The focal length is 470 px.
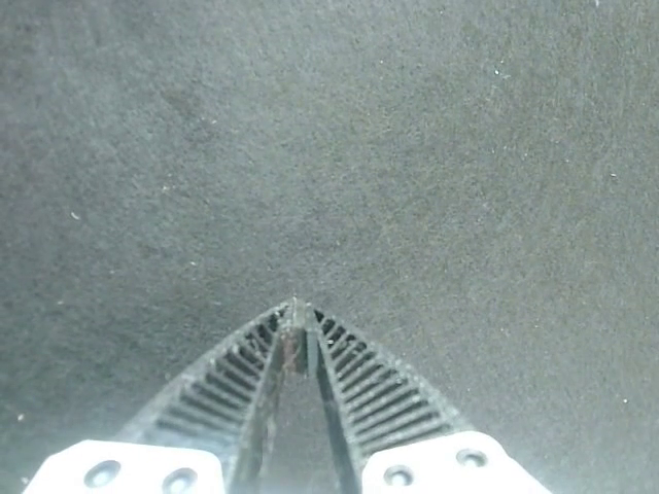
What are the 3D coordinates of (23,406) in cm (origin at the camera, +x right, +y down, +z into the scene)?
(-8.2, 4.5, 12.8)

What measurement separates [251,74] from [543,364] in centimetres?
15.0

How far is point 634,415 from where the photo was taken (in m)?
0.183

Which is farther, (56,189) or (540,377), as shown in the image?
(540,377)

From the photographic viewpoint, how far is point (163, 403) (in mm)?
88

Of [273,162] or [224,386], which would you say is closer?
[224,386]

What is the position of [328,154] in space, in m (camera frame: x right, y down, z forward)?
(0.002, -0.030, 0.166)

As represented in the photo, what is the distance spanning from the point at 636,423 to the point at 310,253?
0.480 feet

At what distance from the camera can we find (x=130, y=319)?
13.8 centimetres

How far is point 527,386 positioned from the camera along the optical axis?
0.563 ft

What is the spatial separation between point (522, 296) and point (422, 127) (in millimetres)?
75

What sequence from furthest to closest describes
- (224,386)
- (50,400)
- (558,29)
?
(558,29) → (50,400) → (224,386)

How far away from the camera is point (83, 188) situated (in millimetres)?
142

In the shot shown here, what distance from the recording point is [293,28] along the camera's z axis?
171mm

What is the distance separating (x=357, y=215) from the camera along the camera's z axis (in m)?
0.164

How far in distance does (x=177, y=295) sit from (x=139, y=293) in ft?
0.036

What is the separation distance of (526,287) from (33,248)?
0.167 m

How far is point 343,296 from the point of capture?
0.515 ft

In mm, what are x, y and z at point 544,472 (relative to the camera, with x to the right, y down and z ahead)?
(79, 83, 168)

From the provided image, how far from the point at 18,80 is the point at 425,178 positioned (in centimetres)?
13.8

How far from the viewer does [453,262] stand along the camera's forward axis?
17.1 cm

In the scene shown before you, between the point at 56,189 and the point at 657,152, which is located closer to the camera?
the point at 56,189

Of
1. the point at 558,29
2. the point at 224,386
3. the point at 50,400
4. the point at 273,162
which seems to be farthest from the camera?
the point at 558,29
